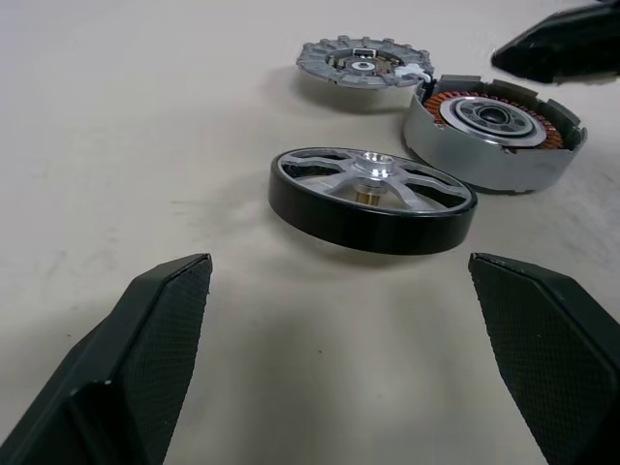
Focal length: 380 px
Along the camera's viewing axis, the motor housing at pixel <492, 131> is 19.9 cm out.
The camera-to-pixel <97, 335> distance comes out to 6.3 cm.
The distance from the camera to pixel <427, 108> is 22.2 cm.
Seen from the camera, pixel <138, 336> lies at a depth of 6.2 cm.
